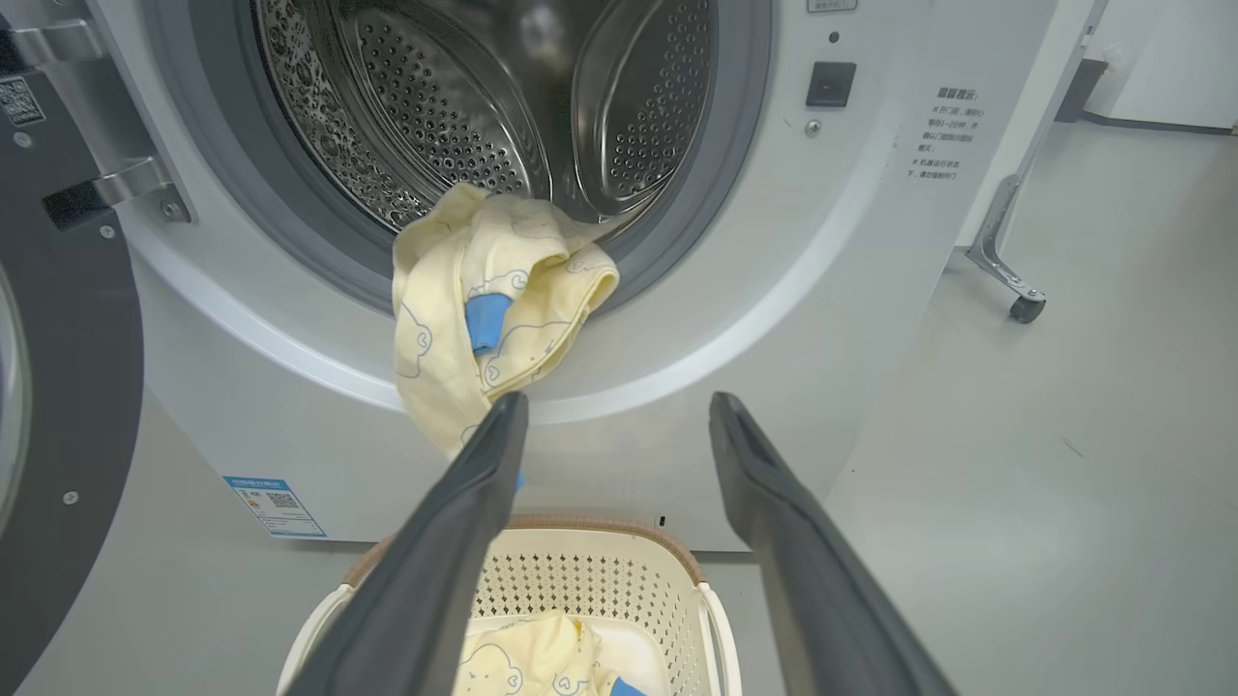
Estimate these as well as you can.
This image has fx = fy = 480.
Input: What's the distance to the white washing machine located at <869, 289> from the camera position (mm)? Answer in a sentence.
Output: The z-distance from the camera to the white washing machine located at <869, 289> is 300 mm.
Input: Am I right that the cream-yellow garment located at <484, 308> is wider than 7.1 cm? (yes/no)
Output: Yes.
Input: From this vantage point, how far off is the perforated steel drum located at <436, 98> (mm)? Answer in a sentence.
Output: The range from the camera to the perforated steel drum located at <436, 98> is 572 mm.
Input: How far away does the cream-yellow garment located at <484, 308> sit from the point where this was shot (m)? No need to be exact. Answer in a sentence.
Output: The camera sees the cream-yellow garment located at <484, 308> at a depth of 0.29 m.
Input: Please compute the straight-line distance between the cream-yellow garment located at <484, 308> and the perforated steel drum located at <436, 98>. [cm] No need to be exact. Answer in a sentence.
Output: The distance separating the cream-yellow garment located at <484, 308> and the perforated steel drum located at <436, 98> is roughly 41 cm.
